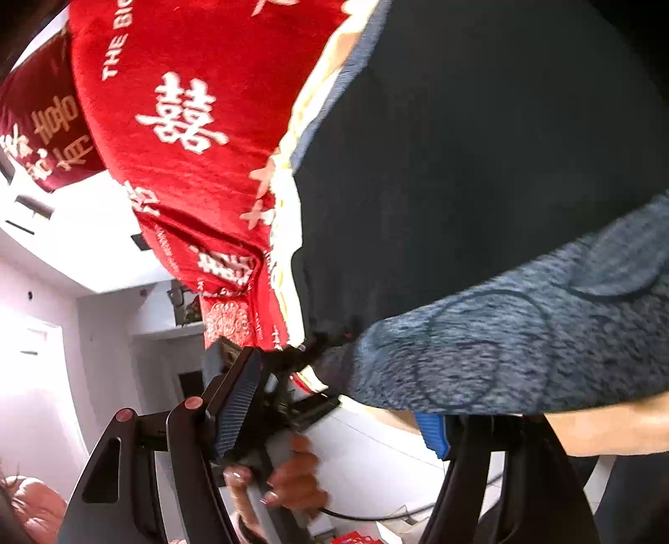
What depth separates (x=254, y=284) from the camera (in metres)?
1.293

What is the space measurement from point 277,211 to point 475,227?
54.8cm

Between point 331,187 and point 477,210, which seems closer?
point 477,210

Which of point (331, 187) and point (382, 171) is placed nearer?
point (382, 171)

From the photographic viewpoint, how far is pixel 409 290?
0.149 metres

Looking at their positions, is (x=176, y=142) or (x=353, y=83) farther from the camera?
(x=176, y=142)

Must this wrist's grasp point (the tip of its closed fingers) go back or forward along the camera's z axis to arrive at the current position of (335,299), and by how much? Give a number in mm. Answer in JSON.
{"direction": "forward", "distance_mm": 119}

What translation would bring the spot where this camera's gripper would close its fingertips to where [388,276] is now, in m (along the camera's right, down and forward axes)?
(0.037, -0.041, 0.041)

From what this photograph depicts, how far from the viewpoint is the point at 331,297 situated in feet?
0.845

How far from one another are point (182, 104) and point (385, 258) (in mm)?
490

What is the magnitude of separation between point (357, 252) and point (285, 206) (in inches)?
14.41

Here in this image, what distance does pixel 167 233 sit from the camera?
2.806 feet

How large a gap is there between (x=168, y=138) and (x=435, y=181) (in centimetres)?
57.6

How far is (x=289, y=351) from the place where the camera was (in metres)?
0.215

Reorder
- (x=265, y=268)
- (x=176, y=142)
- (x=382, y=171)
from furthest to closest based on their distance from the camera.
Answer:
(x=265, y=268), (x=176, y=142), (x=382, y=171)

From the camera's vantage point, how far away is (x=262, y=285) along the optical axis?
1082 millimetres

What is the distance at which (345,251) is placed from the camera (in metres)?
0.228

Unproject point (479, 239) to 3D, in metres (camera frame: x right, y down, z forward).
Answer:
(0.065, -0.019, 0.098)

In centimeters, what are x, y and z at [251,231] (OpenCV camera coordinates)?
(-27.6, -18.1, 85.2)

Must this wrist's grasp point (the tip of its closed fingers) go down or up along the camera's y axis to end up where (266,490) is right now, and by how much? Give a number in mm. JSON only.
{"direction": "down", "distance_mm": 104}

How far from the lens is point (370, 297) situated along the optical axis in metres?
0.191

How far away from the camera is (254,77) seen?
317 mm

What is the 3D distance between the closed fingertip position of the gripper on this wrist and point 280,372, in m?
0.097

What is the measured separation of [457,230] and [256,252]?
1.002m

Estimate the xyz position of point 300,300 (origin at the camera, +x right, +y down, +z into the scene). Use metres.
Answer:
(-0.043, 0.023, 0.355)

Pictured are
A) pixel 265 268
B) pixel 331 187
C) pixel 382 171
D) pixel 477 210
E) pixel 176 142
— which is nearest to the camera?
pixel 477 210

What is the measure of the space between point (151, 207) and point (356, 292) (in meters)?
0.794
